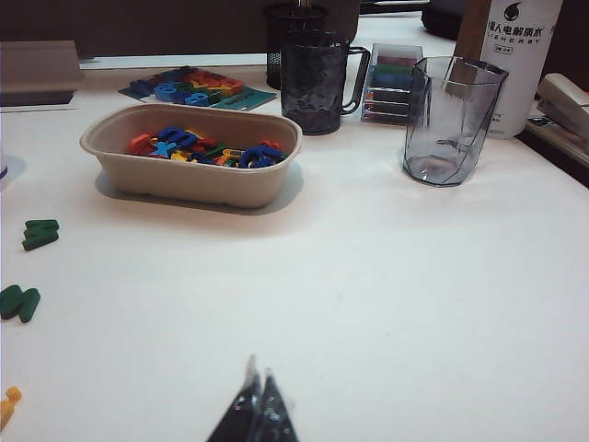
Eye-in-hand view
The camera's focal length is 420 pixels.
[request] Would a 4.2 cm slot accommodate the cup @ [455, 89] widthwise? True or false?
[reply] False
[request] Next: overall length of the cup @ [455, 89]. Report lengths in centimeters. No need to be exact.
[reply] 12 cm
